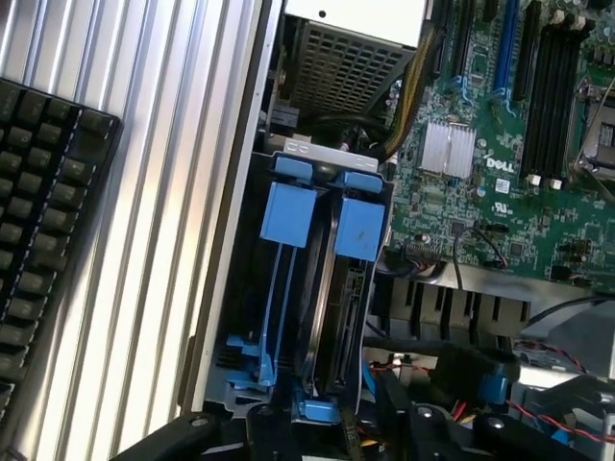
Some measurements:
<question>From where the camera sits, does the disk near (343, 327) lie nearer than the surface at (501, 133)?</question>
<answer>yes</answer>
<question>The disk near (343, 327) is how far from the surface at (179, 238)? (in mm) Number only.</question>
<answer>190</answer>
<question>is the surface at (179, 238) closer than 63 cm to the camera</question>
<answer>yes</answer>
